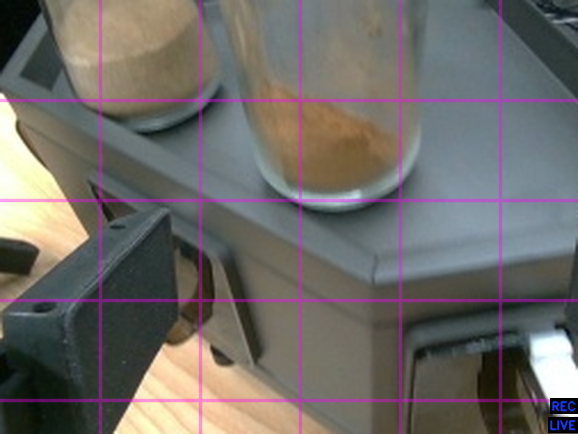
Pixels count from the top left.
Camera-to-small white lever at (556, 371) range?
Approximately 12.9 cm
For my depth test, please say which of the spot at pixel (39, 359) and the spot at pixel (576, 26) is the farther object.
The spot at pixel (576, 26)
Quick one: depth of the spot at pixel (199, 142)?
Approximately 21.9 cm
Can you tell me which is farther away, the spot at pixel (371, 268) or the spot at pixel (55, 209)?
The spot at pixel (55, 209)
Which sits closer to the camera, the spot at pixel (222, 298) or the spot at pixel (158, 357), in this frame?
The spot at pixel (222, 298)
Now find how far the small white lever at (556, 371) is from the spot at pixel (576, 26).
Approximately 240.3 cm
